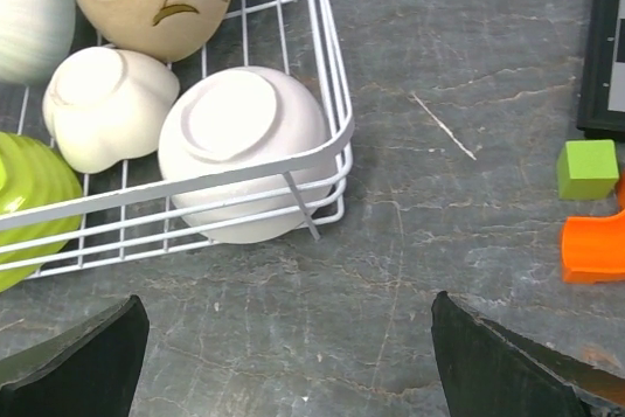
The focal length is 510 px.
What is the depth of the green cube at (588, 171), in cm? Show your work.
True span ≈ 3.3 cm
Endpoints: (588, 140), (588, 199)
Apparent span = 199 - 140 = 59 px
Depth = focal length * true span / apparent span = 510 * 3.3 / 59 = 28.5 cm
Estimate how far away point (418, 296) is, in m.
0.291
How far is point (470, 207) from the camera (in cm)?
30.6
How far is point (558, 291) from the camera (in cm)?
27.5
